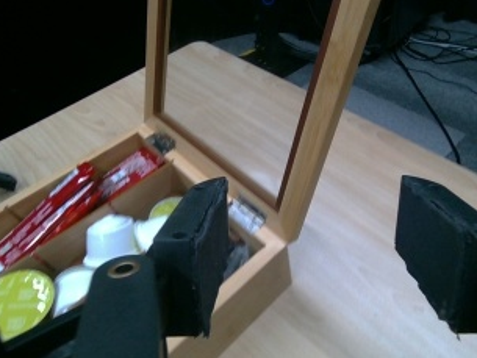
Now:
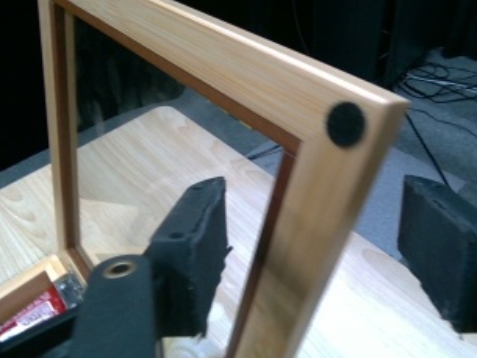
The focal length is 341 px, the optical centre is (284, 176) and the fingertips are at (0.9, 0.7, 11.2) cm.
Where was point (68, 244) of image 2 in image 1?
[155, 111]
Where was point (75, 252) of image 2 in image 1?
[161, 115]
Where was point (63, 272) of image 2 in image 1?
[151, 133]
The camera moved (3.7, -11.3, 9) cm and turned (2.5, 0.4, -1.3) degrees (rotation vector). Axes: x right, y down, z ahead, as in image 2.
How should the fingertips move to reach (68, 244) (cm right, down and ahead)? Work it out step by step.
Same point in image 1: (155, 111)
Lens distortion: small
Corrected for the turn = (155, 111) rotated by (-2.5, -0.4, 1.3) degrees = (155, 123)
Disparity in y = 123 − 244 = -121 px
Pixels from centre = 123 − 176 = -53 px
Depth = (focal length × move down − pixels from centre × move ahead) / disparity = (341 × (-11.3) − (-53) × 9) / (-121) = (-3853.3 − (-477)) / (-121) = -3376.3 / (-121) = 27.9 cm
Right of the camera = (x − centre x) × depth / focal length = (68 − 284) × 27.9 / 341 = -17.7 cm
Down from the camera = (y − centre y) × depth / focal length = (244 − 176) × 27.9 / 341 = 5.6 cm
Offset = (right, down, depth) − fingertips = (-17.7, 5.6, 27.9) − (0.9, 0.7, 11.2) = (-18.6, 4.9, 16.7) cm
Between the fingers? no
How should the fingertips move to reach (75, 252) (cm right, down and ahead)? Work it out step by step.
Same point in image 1: (161, 115)
Lens distortion: small
Corrected for the turn = (161, 115) rotated by (-2.5, -0.4, 1.3) degrees = (160, 127)
Disparity in y = 127 − 252 = -125 px
Pixels from centre = 127 − 176 = -49 px
Depth = (focal length × move down − pixels from centre × move ahead) / disparity = (341 × (-11.3) − (-49) × 9) / (-125) = (-3853.3 − (-441)) / (-125) = -3412.3 / (-125) = 27.3 cm
Right of the camera = (x − centre x) × depth / focal length = (75 − 284) × 27.3 / 341 = -16.7 cm
Down from the camera = (y − centre y) × depth / focal length = (252 − 176) × 27.3 / 341 = 6.1 cm
Offset = (right, down, depth) − fingertips = (-16.7, 6.1, 27.3) − (0.9, 0.7, 11.2) = (-17.6, 5.4, 16.1) cm
Between the fingers? no
